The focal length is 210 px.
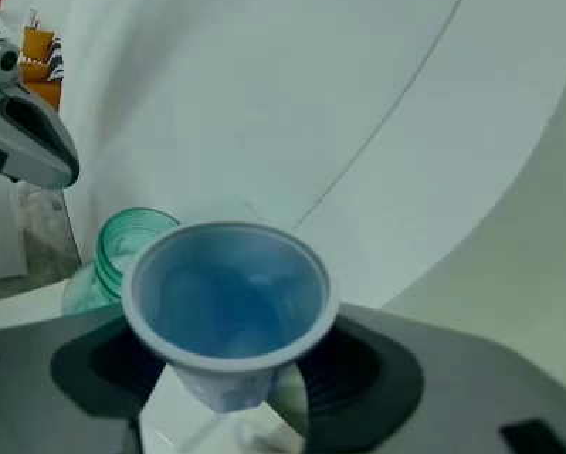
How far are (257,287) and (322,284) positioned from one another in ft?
0.118

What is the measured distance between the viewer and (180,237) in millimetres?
88

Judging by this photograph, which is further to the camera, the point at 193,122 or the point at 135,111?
the point at 135,111

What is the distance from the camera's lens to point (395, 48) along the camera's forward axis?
123 millimetres

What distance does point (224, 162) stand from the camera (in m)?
0.219

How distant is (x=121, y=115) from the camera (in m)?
0.325

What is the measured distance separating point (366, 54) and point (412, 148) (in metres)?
0.078

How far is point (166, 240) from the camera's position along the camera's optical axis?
8.3 cm

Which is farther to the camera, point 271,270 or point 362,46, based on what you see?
point 362,46

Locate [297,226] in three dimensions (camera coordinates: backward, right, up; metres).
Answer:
(-0.195, 0.013, 0.001)

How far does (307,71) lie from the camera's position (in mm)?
156

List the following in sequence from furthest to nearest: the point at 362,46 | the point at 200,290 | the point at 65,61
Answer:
the point at 65,61, the point at 362,46, the point at 200,290

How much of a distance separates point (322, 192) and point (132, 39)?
497 millimetres

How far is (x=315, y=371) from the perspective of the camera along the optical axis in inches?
3.52

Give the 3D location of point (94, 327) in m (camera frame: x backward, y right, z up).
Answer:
(-0.047, -0.054, -0.033)

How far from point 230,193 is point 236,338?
0.151 meters

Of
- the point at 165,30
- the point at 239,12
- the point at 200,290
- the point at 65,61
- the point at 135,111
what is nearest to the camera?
the point at 200,290

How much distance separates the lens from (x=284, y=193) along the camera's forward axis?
194 mm

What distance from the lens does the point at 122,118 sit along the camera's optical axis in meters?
0.324

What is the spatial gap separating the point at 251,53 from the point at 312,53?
0.068 meters

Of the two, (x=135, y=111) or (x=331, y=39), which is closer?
(x=331, y=39)

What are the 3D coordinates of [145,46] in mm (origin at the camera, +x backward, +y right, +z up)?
(-249, -235, 329)

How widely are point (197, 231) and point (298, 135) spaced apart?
127 mm
